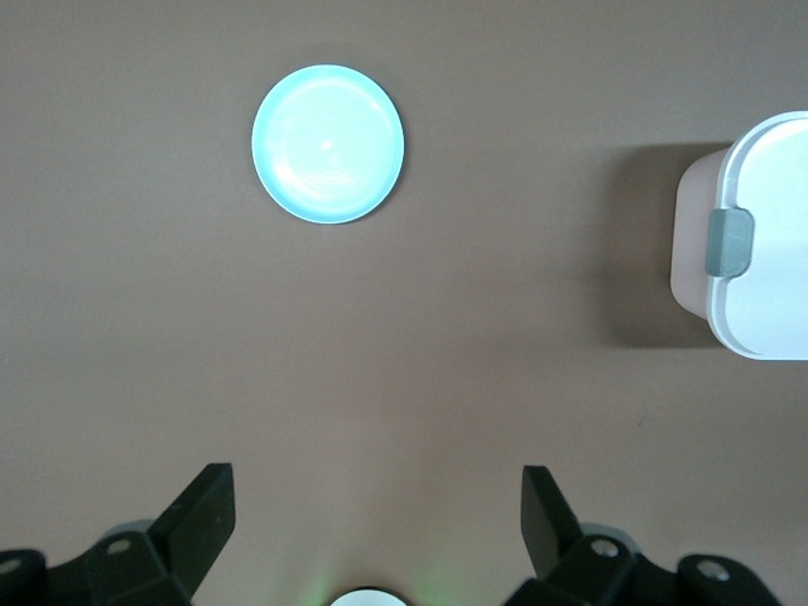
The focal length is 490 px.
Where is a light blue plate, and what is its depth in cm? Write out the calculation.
Position in the image: (326, 129)
Edge pixels: (327, 66), (327, 222)
Apparent span = 222 − 66 = 156 px
True span ≈ 18.4 cm
Depth = focal length × true span ÷ apparent span = 490 × 18.4 ÷ 156 = 57.8 cm
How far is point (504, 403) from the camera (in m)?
0.663
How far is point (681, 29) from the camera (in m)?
0.569
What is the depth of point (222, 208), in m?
0.626
